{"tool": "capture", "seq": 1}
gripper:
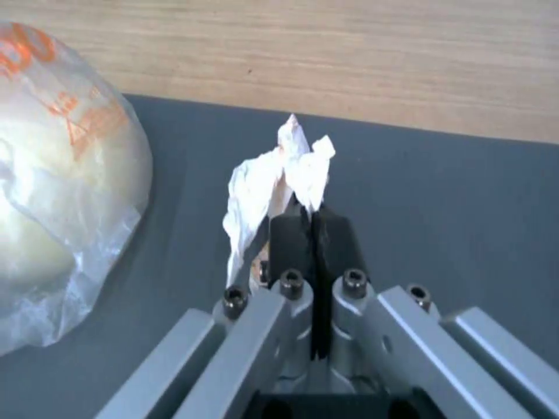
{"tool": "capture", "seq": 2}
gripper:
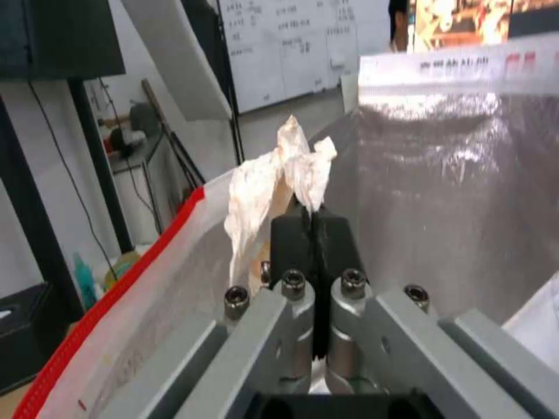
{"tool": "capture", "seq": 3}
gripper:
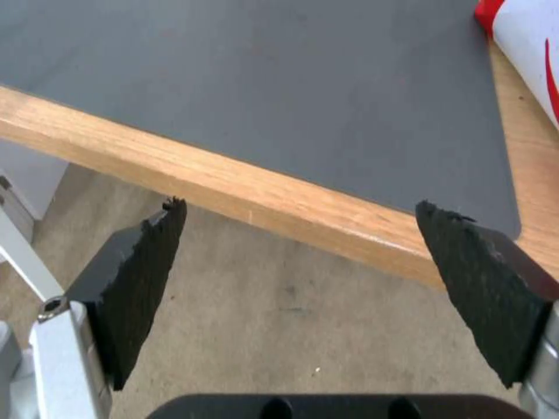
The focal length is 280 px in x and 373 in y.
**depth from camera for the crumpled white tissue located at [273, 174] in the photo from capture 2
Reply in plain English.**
Looks like 14.0 cm.

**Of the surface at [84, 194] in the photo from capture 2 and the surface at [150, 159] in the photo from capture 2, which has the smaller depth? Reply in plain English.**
I'd say the surface at [84, 194] in the photo from capture 2.

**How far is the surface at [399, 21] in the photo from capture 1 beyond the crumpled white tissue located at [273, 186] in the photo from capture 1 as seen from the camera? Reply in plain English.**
14.9 cm farther.

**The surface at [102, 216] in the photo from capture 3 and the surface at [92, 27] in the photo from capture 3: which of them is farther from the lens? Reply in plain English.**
Farther: the surface at [102, 216] in the photo from capture 3

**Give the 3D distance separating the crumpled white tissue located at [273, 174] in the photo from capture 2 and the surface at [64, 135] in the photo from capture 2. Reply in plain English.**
Looks like 125.4 cm.

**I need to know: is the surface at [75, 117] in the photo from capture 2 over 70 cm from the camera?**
Yes.

